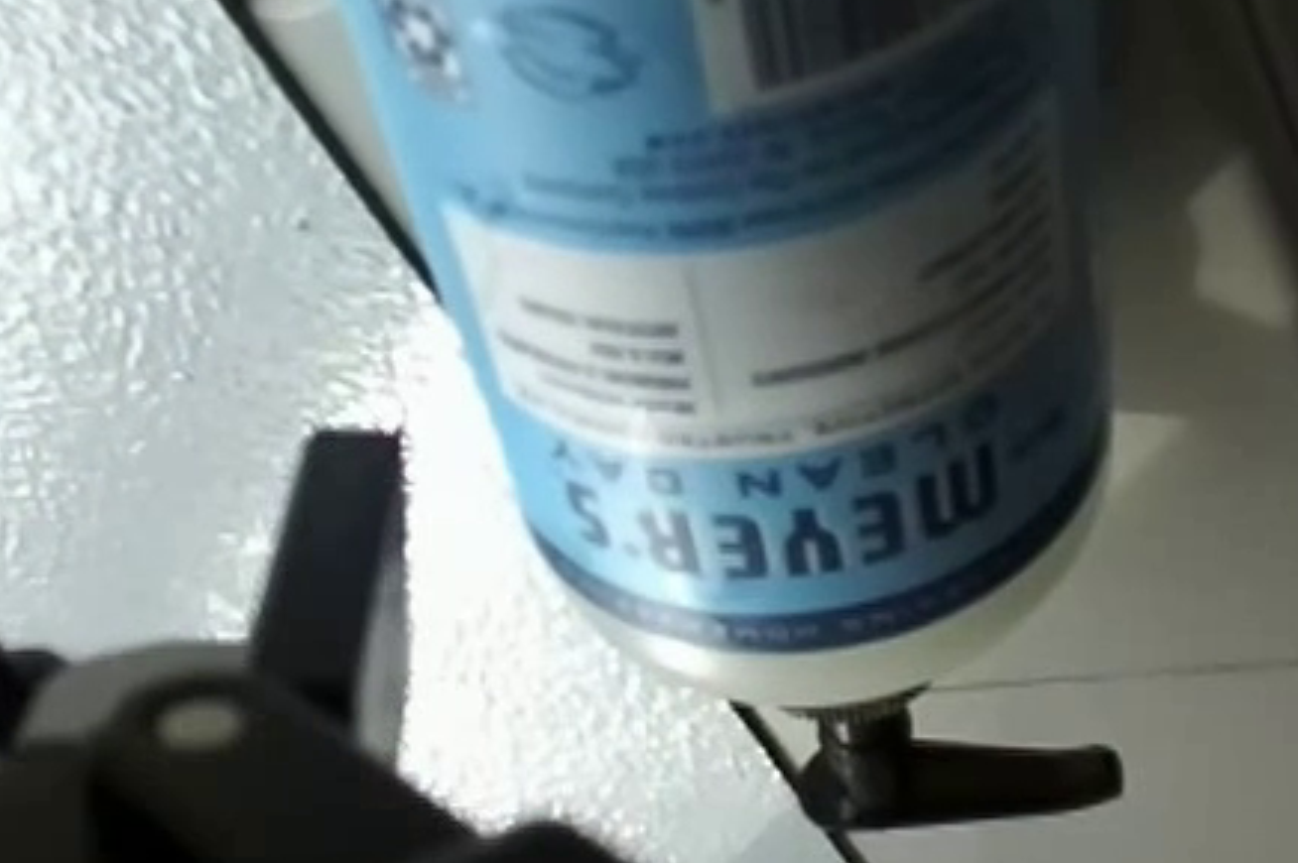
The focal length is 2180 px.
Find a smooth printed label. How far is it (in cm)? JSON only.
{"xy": [742, 138], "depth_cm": 17.0}
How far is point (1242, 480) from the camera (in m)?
0.281
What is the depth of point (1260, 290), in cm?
25.8
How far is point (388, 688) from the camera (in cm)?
13.8
